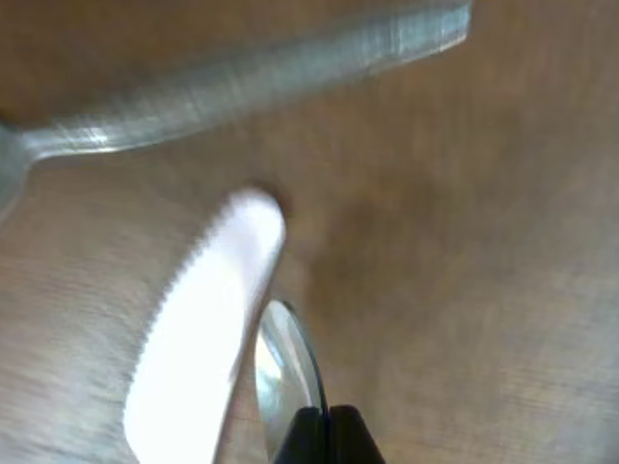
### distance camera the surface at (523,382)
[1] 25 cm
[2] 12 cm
[2]

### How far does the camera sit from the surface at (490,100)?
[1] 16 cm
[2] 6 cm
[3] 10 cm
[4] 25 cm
[3]

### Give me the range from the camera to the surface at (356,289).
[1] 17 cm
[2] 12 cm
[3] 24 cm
[2]

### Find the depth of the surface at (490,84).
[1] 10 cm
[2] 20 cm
[1]

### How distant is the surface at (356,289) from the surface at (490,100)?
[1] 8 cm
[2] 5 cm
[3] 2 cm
[2]

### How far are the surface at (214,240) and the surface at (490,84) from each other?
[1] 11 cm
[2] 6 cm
[2]

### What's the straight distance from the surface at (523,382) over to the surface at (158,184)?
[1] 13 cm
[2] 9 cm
[2]

